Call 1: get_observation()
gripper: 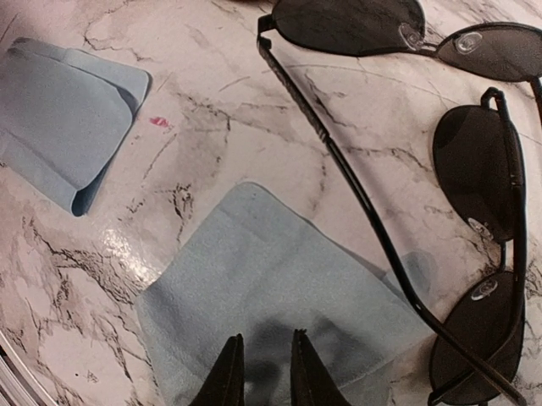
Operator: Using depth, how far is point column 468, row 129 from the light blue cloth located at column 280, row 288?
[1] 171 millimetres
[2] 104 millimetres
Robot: [2] 104 millimetres
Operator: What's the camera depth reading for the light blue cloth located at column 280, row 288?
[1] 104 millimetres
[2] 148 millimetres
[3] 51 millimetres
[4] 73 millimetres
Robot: [1] 104 millimetres
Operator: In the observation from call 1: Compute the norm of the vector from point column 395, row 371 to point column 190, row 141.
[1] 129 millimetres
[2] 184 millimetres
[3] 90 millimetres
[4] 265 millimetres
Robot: [1] 129 millimetres
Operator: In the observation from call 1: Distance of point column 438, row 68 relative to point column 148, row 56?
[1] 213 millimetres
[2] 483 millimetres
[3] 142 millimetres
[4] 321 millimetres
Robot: [3] 142 millimetres
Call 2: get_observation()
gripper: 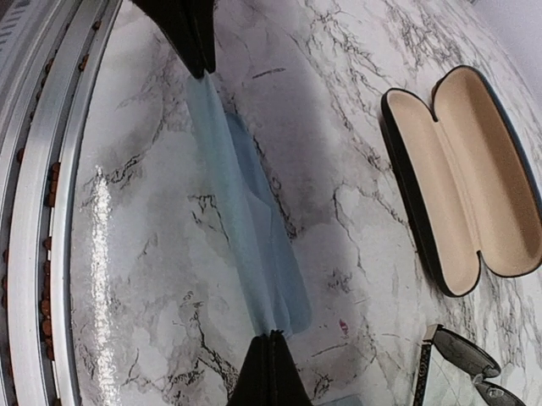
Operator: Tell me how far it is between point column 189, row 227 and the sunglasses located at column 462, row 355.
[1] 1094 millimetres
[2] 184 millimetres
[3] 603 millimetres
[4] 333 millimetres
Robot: [2] 184 millimetres
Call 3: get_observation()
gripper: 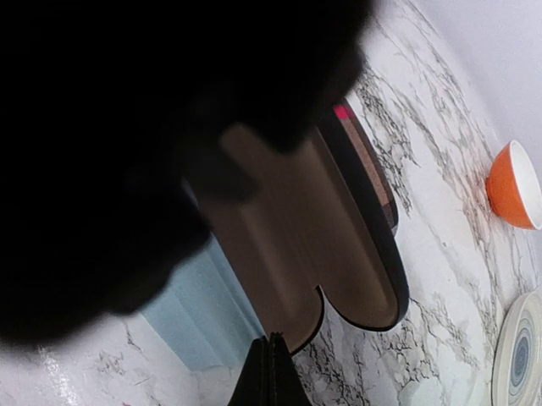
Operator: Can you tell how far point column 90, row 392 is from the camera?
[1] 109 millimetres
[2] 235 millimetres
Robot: [1] 109 millimetres
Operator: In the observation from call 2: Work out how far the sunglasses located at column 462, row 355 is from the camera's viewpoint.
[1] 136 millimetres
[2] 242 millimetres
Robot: [1] 136 millimetres
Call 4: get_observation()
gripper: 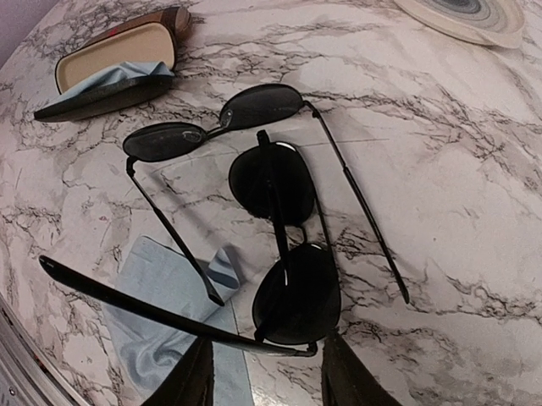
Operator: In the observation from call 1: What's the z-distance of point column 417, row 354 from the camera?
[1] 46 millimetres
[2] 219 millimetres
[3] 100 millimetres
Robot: [3] 100 millimetres
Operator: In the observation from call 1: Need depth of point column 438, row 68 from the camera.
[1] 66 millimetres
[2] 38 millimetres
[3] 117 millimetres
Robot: [3] 117 millimetres
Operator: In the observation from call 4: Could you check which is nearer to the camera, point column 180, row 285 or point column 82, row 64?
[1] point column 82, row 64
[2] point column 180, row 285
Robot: [2] point column 180, row 285
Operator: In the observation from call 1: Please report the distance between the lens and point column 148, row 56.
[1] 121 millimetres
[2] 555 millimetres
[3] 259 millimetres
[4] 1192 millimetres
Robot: [1] 121 millimetres
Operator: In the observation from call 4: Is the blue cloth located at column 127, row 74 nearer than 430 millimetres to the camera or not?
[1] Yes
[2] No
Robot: [1] Yes
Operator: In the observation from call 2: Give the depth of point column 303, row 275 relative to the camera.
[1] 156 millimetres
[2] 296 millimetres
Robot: [1] 156 millimetres
